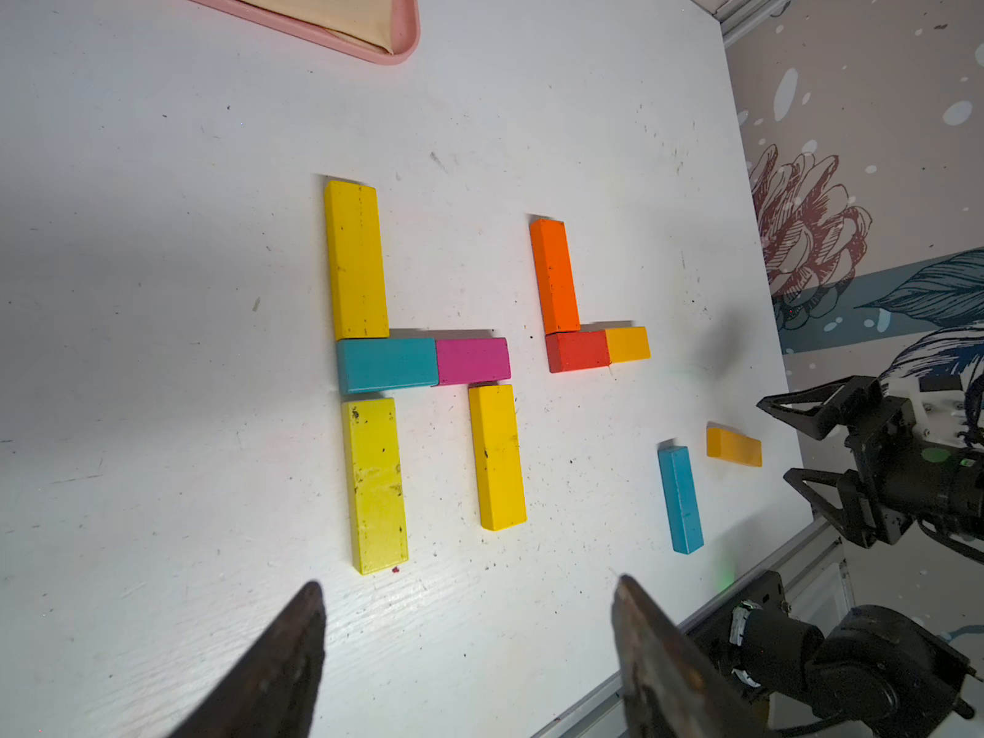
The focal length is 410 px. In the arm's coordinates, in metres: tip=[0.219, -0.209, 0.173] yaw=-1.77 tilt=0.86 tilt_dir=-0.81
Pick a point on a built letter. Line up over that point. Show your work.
Built letter: at (388, 365)
Spot straight below the gripper: (304, 513)
Gap right in the image ≈ 0.039 m
Gap up in the image ≈ 0.077 m
Image right, in the arm's axes = (cos(yaw), sin(yaw)) = (cos(-1.77), sin(-1.77)) = (-0.198, -0.980)
Image up, in the arm's axes = (-sin(yaw), cos(yaw)) = (0.980, -0.198)
Move = gap right × image right + gap up × image up = 0.039 × (-0.198, -0.980) + 0.077 × (0.980, -0.198) = (0.068, -0.053) m
Target = tip + move = (0.219, -0.209) + (0.068, -0.053) = (0.287, -0.262) m
Length of the move = √(0.068² + (-0.053)²) = 0.086 m
Lined up to begin with (within 0.02 m)? 0.086 ≥ 0.02, so no
